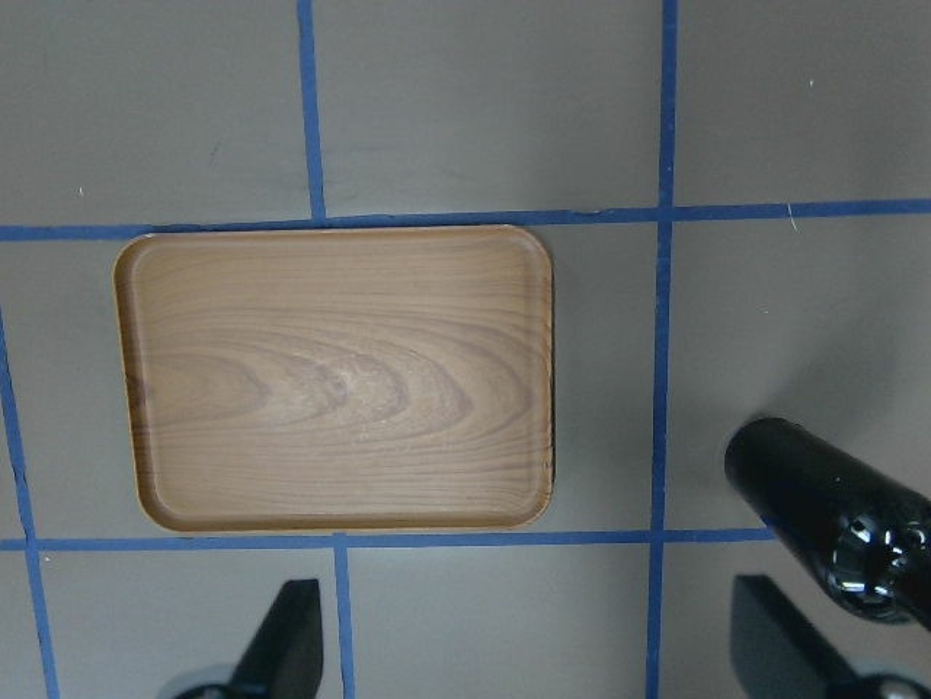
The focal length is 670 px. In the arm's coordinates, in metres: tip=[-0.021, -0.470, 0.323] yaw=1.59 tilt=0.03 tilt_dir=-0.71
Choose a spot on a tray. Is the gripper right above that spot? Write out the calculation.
Tray: at (328, 379)
Where the gripper would land: (498, 369)
Gap right in the picture: about -0.126 m
Gap up in the picture: about -0.005 m
Picture right, in the arm's axes = (cos(yaw), sin(yaw)) = (cos(1.59), sin(1.59)) = (-0.019, 1.000)
Picture up, in the arm's axes = (-sin(yaw), cos(yaw)) = (-1.000, -0.019)
Move = gap right * picture right + gap up * picture up = -0.126 * (-0.019, 1.000) + (-0.005) * (-1.000, -0.019) = (0.007, -0.126) m
Goal = tip + move = (-0.021, -0.470) + (0.007, -0.126) = (-0.014, -0.596) m
Distance to move = sqrt(0.007^2 + (-0.126)^2) = 0.126 m
Lined up (within 0.02 m)? 0.126 >= 0.02, so no
